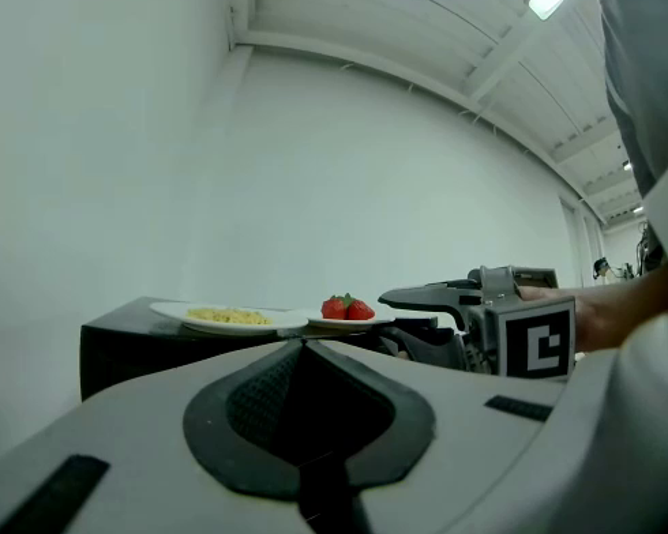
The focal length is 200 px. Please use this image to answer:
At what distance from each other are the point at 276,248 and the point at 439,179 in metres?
1.194

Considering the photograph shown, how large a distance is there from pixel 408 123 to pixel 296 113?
0.836 m

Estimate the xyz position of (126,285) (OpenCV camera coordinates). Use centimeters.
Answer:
(-65.7, 8.4, 46.8)

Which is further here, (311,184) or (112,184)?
(311,184)

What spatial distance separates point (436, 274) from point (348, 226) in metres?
0.618

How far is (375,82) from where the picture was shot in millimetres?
1254

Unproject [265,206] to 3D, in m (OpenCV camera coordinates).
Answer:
(-0.326, -0.289, 0.913)

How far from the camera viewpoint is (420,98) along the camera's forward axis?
1380mm

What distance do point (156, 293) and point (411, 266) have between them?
1.248 metres

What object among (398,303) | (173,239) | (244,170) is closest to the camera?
(398,303)

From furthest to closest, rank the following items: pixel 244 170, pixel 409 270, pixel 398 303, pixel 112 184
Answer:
pixel 409 270 → pixel 244 170 → pixel 112 184 → pixel 398 303

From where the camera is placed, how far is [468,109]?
146.4 centimetres

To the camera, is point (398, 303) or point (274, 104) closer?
point (398, 303)

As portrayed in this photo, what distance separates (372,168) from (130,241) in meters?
1.228

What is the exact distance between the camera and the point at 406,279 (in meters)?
1.131

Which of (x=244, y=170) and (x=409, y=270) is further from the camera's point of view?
(x=409, y=270)

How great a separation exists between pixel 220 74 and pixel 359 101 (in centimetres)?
96.0

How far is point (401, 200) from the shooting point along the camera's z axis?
3.835ft

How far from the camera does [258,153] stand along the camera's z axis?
92.1 centimetres

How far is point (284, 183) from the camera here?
956 mm

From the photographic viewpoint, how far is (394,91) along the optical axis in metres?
1.298

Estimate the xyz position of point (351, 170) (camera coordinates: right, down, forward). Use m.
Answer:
(0.107, -0.538, 1.086)

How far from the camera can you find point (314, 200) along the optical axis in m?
1.001
